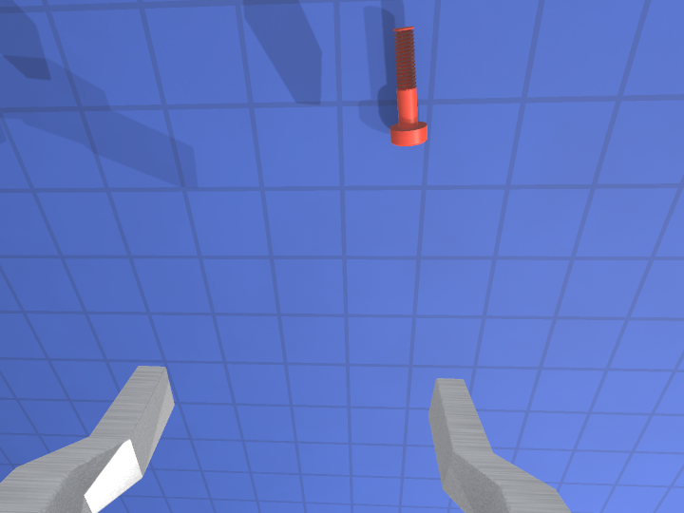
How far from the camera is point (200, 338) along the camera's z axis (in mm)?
251

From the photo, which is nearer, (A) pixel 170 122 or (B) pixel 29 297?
(A) pixel 170 122

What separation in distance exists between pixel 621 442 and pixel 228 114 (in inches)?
12.24

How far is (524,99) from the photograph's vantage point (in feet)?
0.568

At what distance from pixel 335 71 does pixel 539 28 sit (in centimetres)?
7.9

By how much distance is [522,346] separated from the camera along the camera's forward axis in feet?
0.789

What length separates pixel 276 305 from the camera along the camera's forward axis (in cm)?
23.5

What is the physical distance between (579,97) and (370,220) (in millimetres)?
101

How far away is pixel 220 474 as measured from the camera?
1.054ft

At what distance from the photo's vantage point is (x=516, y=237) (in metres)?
0.206

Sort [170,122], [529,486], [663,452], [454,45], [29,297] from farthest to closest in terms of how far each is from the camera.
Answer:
1. [663,452]
2. [29,297]
3. [170,122]
4. [454,45]
5. [529,486]

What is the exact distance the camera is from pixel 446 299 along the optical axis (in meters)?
0.227

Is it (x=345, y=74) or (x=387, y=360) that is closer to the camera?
(x=345, y=74)

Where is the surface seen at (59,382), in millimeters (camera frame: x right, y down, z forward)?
(-185, 82, 277)

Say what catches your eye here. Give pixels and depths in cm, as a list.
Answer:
- bolt [407, 93]: 16.4 cm

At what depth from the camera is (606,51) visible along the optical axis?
163mm

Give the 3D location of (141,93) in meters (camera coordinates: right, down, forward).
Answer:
(-0.085, -0.069, 0.180)

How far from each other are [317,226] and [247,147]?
4.9 centimetres
